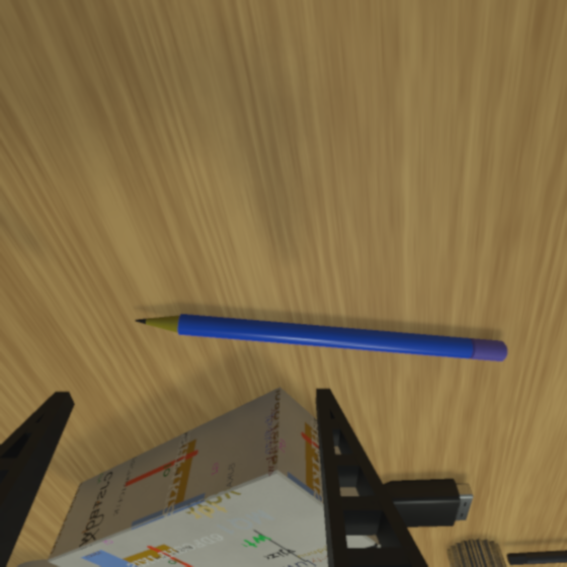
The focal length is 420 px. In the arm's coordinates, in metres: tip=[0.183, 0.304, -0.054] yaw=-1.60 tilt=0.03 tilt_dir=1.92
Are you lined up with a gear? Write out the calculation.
Gear: pixel (476, 554)
Spot straight below the gripper: (210, 327)
Error right in the picture ≈ 0.141 m
Error up in the picture ≈ -0.180 m
Picture right, in the arm's axes = (cos(yaw), sin(yaw)) = (cos(-1.60), sin(-1.60)) = (-0.029, -1.000)
Picture up, in the arm's axes = (-sin(yaw), cos(yaw)) = (1.000, -0.029)
Move = error right × picture right + error up × picture up = 0.141 × (-0.029, -1.000) + (-0.180) × (1.000, -0.029) = (-0.184, -0.136) m
Target = tip + move = (0.183, 0.304) + (-0.184, -0.136) = (-0.001, 0.168) m
Distance to move = √((-0.184)² + (-0.136)²) = 0.229 m
Lined up (within 0.02 m)? 0.229 ≥ 0.02, so no
